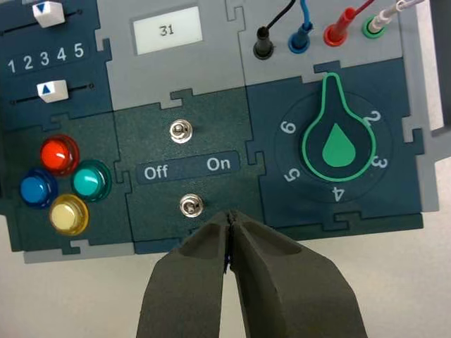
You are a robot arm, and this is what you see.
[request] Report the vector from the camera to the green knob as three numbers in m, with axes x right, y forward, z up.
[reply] 0.075, 0.176, 0.018
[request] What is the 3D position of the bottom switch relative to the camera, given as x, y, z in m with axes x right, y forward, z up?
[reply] -0.014, 0.214, -0.029
